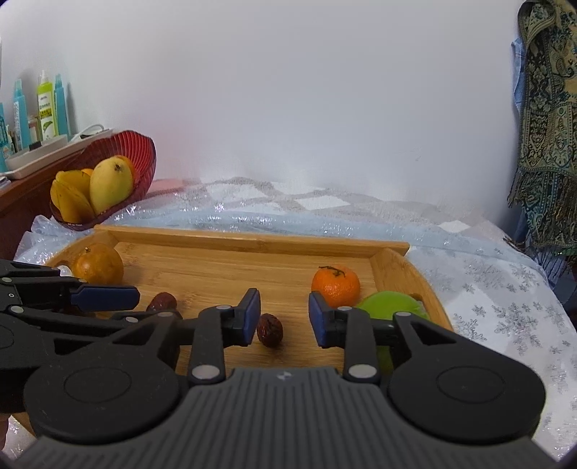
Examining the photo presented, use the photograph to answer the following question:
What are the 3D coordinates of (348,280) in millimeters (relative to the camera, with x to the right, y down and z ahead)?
(47, 38, 199)

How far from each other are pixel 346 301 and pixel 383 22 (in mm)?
469

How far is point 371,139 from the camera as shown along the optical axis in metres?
0.471

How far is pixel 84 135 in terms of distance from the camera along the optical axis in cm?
50.0

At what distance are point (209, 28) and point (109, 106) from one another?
33.1 centimetres

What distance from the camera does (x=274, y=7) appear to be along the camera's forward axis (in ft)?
1.209

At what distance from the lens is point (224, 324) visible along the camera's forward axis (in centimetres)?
9.5

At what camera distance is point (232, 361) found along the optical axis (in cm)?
16.7

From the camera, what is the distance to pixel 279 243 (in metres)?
0.269

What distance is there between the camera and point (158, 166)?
1.918ft

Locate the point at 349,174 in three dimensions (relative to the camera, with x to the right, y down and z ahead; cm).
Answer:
(12.6, -11.2, 51.4)

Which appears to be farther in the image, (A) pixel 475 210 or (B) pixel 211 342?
(A) pixel 475 210

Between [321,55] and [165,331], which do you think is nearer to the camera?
[165,331]

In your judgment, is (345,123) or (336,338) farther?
(345,123)

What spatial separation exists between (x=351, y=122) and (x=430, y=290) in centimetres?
37.4

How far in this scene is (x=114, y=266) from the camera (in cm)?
20.3

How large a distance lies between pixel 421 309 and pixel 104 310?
19.8cm

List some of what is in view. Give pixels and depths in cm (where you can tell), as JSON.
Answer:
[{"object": "plain white wall", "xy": [289, 108], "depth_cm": 47.2}, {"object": "white tray", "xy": [40, 159]}, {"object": "dark wooden shelf", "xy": [22, 198]}]
